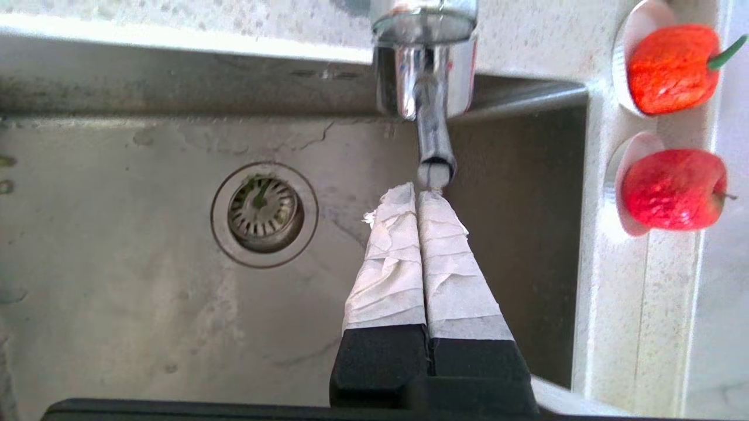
**Jaw opening for the drain at pixel 264,211, in mm?**
approx. 117 millimeters

**between the drain at pixel 264,211 and the chrome tap which is further from camera**
the drain

